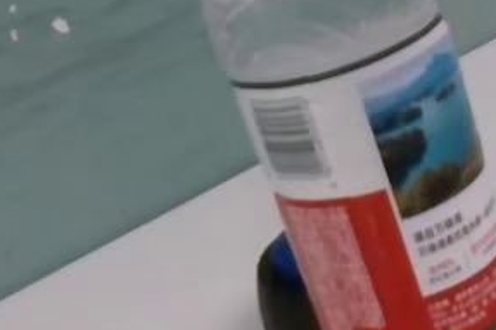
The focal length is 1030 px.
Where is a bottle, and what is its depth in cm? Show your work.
Position in the image: (334, 47)
Edge pixels: (237, 96), (445, 26)
Size in pixels = √((445 − 237)² + (96 − 26)²) = 219 px
True size ≈ 6.1 cm
Distance = focal length × true size / size in pixels = 1030 × 6.1 / 219 = 28.7 cm
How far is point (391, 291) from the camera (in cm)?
29.7
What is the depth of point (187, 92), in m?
0.60
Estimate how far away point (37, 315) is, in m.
0.53
